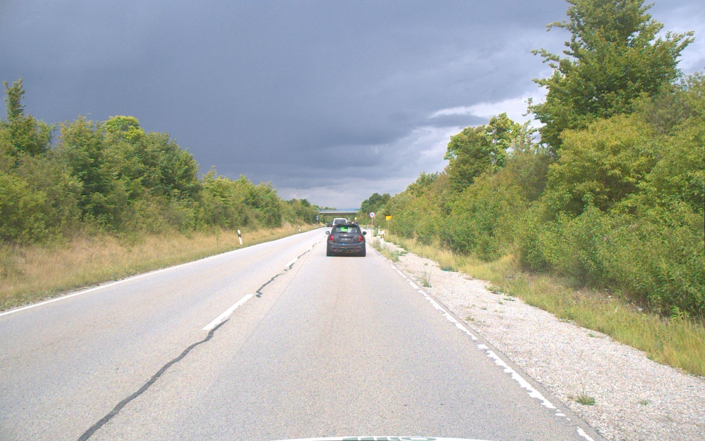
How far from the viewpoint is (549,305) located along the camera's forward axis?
12.4 metres

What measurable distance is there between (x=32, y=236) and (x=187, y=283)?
8.32 m

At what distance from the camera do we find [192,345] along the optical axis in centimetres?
733

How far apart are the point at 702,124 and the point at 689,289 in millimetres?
5329

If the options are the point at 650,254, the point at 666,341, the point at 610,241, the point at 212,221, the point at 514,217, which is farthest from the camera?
the point at 212,221

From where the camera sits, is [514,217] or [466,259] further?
[466,259]

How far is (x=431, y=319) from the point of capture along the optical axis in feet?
31.2

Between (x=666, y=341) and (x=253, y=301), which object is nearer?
(x=666, y=341)

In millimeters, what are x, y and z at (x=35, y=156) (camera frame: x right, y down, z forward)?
(-13020, -2319, 23933)

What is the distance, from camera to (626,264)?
455 inches

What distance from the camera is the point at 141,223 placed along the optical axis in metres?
31.7

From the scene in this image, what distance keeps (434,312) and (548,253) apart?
645 centimetres

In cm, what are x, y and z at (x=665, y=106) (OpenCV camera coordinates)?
(884, -302, 1707)

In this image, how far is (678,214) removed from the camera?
1032cm

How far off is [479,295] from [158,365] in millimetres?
9152

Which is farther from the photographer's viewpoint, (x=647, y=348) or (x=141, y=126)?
(x=141, y=126)

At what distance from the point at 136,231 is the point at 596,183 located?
22.4 metres

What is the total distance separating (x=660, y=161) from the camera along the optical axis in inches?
525

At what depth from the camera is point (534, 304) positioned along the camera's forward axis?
1309 cm

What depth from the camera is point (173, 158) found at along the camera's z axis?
141 feet

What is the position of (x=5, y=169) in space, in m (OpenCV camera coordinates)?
(-12.50, -1.58, 21.01)

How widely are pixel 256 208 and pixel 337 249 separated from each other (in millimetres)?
51939

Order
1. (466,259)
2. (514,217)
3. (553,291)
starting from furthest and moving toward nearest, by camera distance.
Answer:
(466,259) → (514,217) → (553,291)
